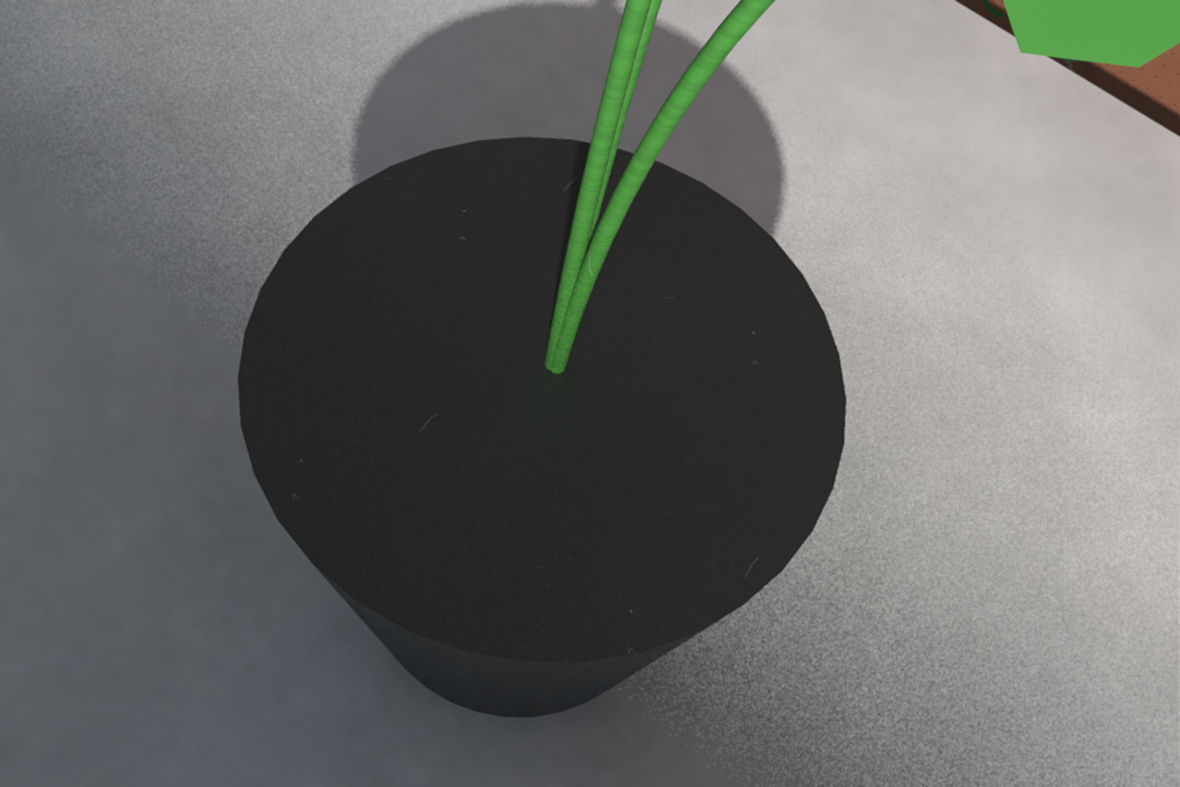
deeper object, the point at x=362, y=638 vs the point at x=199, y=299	The point at x=199, y=299.
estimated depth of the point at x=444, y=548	247 millimeters.
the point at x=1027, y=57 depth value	538 millimeters.
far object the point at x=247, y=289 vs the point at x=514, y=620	The point at x=247, y=289.
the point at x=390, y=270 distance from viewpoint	282 millimeters.
